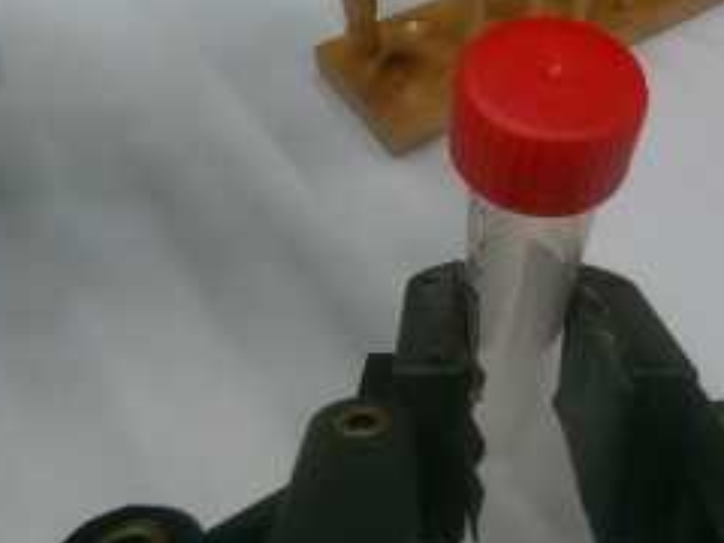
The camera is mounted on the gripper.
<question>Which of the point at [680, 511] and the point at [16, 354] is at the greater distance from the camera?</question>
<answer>the point at [16, 354]</answer>
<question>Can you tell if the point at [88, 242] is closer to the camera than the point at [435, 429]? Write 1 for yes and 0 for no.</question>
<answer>0</answer>
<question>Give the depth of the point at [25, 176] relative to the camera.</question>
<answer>approx. 28.9 cm</answer>
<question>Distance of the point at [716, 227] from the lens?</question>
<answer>approx. 24.2 cm</answer>
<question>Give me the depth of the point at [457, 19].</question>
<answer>approx. 30.3 cm</answer>
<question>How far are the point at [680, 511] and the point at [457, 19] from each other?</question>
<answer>approx. 27.4 cm</answer>
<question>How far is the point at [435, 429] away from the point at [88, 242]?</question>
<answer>approx. 22.5 cm</answer>
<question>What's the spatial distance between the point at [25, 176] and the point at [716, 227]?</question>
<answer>approx. 28.0 cm</answer>
